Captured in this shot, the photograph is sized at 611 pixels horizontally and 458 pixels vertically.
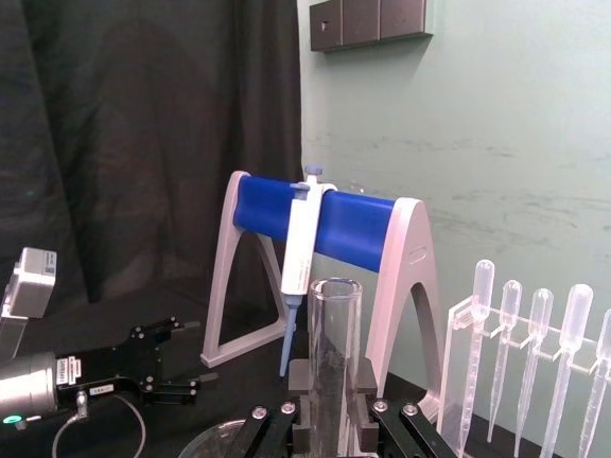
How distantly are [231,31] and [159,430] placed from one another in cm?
74.2

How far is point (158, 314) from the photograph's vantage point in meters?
0.76

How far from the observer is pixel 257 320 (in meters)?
0.74

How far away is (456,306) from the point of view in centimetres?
36.2

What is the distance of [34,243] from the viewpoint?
71.7 cm

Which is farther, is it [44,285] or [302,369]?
[44,285]

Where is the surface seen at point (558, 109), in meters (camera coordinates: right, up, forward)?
(0.373, 0.176, 0.620)

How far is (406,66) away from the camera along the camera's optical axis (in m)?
0.77

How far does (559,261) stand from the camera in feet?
2.20

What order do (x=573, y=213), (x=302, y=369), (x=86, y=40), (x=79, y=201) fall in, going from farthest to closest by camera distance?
(x=79, y=201) > (x=86, y=40) > (x=573, y=213) > (x=302, y=369)

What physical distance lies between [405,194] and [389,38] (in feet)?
0.95

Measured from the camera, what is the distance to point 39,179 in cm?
69.9

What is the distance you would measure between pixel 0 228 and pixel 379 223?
638mm

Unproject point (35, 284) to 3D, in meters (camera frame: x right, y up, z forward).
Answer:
(-0.202, -0.042, 0.306)

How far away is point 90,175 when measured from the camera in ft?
2.50

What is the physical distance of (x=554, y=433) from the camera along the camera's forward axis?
0.33m

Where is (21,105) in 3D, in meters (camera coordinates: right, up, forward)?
(-0.452, 0.197, 0.656)

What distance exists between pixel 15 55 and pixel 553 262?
2.981 feet

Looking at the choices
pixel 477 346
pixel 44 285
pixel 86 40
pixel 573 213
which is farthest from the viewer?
pixel 86 40

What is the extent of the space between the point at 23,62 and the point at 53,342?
0.45 metres

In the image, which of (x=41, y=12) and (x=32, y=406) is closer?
(x=32, y=406)

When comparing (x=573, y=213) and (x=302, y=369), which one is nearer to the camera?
(x=302, y=369)

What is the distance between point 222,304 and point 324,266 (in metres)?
0.48
